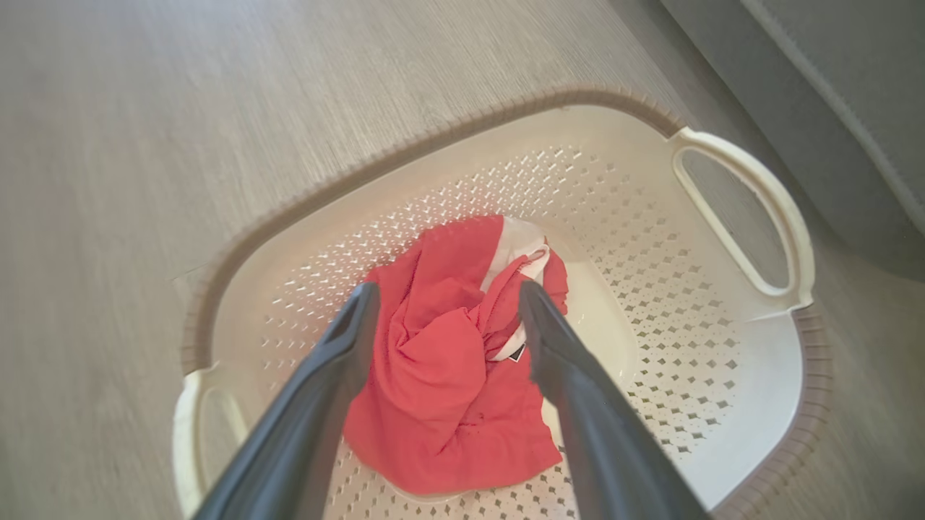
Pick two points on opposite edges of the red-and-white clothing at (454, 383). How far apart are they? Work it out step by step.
Real size ≈ 20.3 cm
Endpoints: (450, 495), (462, 220)
Size in pixels = √((462 - 450)² + (495 - 220)²) = 275 px
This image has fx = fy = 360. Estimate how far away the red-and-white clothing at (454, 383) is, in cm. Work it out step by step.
Depth = focal length · real size / size in pixels = 360 · 20.3 / 275 = 26.6 cm
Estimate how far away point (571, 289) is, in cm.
31.9
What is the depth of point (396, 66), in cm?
38.7
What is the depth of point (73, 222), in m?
0.330
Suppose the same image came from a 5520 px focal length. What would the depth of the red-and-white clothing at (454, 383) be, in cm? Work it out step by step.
Depth = focal length · real size / size in pixels = 5520 · 20.3 / 275 = 407.5 cm
